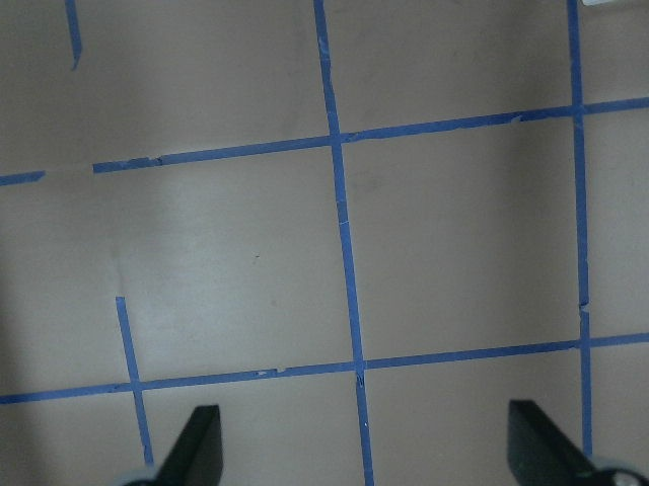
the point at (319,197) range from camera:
48.1 cm
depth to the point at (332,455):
52.4 cm
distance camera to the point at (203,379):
51.5 cm
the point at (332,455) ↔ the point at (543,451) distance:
44.7 cm
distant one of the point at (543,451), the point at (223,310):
the point at (223,310)
